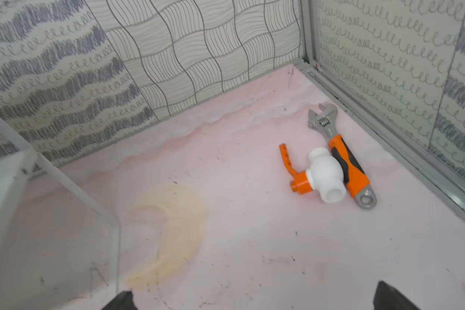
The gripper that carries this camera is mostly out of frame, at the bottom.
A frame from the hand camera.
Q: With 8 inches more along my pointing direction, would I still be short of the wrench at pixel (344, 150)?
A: yes
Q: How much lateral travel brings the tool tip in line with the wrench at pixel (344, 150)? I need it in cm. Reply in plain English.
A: Lining my fingers up with the wrench at pixel (344, 150) takes a sideways move of 12.6 centimetres right.
